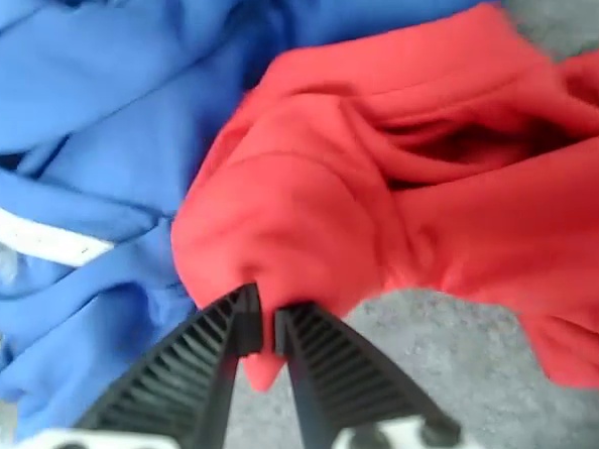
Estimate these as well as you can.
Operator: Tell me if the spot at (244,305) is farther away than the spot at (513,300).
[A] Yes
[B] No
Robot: [B]
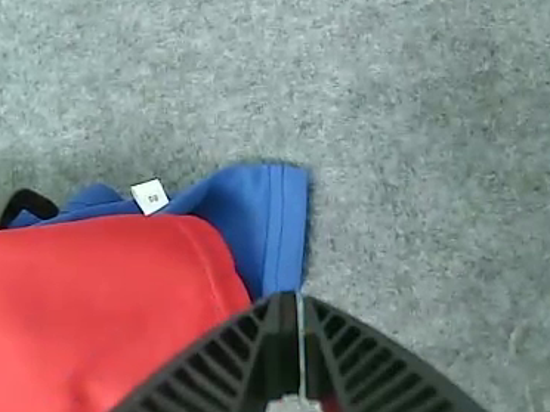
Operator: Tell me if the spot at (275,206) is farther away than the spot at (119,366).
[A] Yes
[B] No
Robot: [A]
